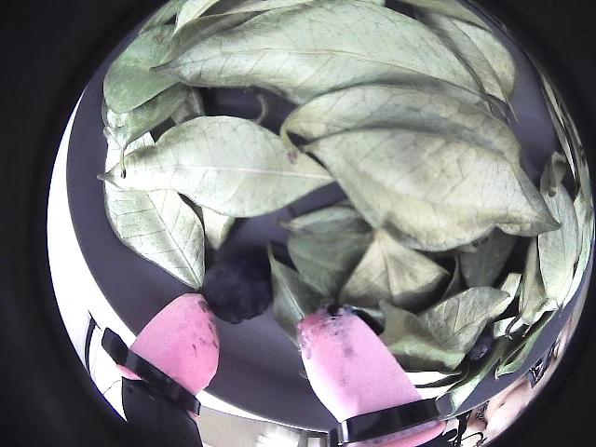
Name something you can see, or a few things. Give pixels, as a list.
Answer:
- leaves (372, 178)
- dark blueberry (238, 287)

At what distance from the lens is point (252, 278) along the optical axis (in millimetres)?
104

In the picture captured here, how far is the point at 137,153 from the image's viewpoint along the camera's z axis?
9.7 cm

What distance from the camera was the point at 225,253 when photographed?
0.106 m
